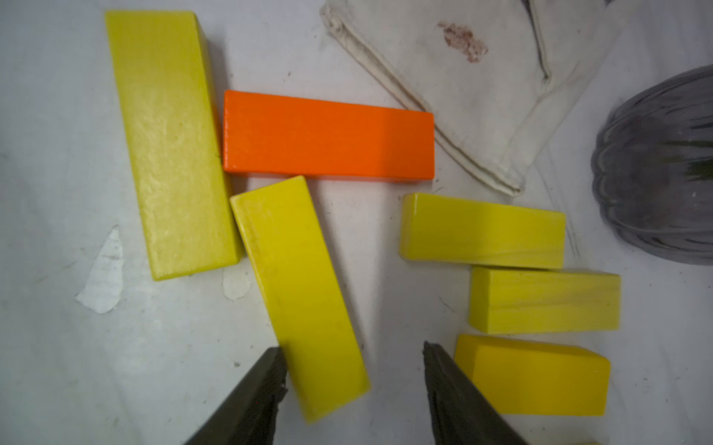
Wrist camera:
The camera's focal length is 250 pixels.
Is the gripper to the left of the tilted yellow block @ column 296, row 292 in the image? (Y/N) N.
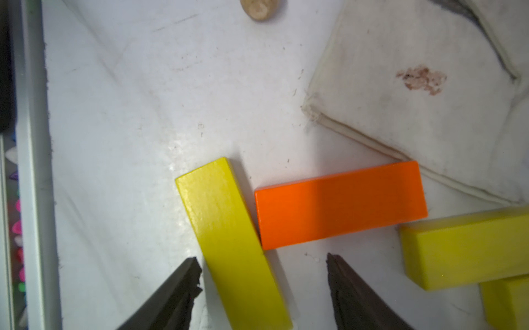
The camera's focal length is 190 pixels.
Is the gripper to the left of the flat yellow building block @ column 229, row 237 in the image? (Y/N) N.
